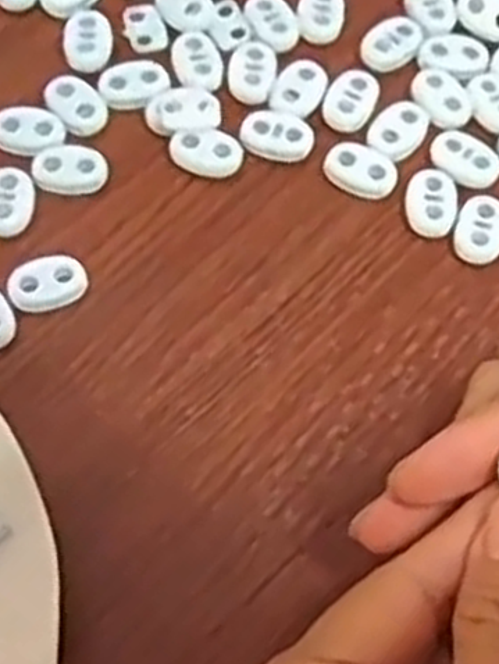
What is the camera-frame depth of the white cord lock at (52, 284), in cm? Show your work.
Opposite edges: (6, 284), (89, 284)
True size across the view ≈ 2.4 cm
Size in pixels = 89 - 6 = 83 px
Focal length ≈ 1090 px
Distance = focal length × true size / size in pixels = 1090 × 2.4 / 83 = 31.5 cm
